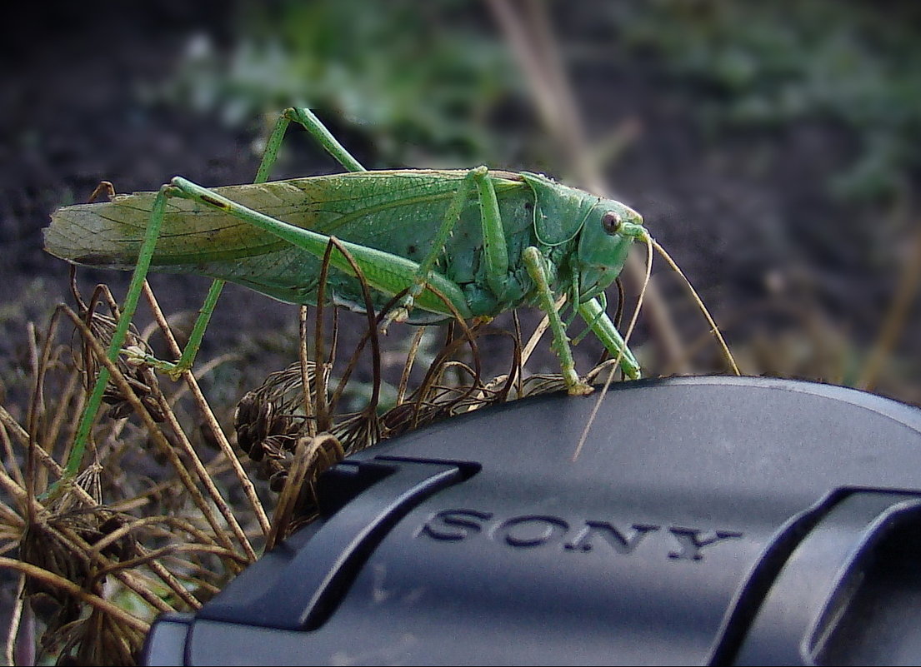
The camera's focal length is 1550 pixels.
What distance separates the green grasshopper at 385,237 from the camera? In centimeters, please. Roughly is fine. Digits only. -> 13
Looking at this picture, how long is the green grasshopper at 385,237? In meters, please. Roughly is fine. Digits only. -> 0.05
